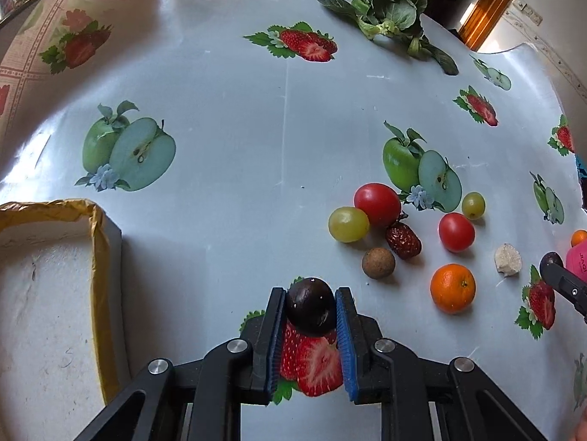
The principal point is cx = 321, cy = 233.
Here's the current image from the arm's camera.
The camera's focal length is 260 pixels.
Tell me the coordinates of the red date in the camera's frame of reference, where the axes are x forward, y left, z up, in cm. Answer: (17.3, -6.4, -0.9)
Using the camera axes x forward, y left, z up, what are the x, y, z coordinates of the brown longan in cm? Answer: (15.9, -4.3, -2.2)
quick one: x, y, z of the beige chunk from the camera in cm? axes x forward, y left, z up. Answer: (18.6, -17.8, -2.9)
